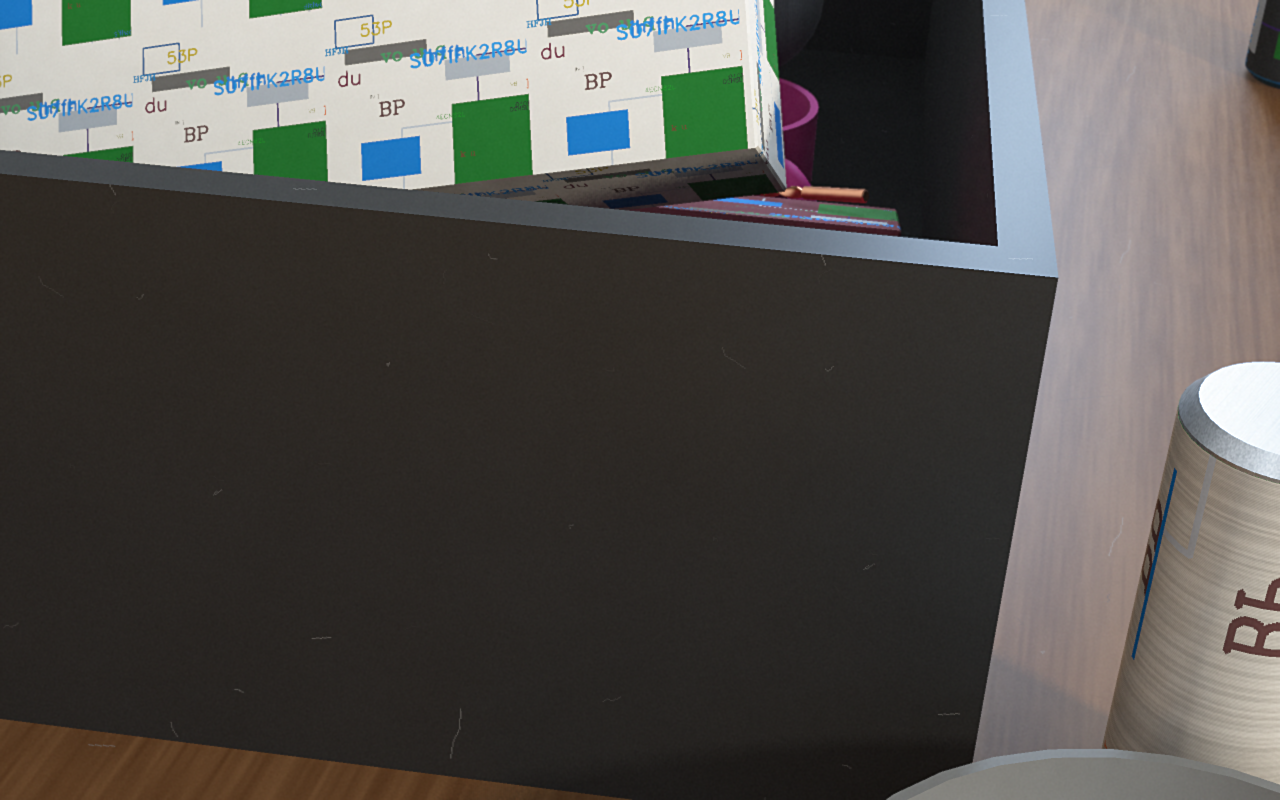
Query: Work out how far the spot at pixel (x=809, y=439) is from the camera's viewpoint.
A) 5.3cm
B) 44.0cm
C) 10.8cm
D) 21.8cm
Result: B)
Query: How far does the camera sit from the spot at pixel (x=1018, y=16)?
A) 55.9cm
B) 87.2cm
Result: A)
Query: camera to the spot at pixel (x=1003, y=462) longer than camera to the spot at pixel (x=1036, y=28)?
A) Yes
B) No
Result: B)
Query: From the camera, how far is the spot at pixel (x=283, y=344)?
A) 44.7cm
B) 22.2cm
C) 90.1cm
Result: A)
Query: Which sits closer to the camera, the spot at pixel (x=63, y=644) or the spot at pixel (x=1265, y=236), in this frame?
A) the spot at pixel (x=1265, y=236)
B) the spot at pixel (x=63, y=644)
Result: B)
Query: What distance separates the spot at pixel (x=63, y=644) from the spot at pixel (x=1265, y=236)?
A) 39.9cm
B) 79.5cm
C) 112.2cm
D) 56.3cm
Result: D)
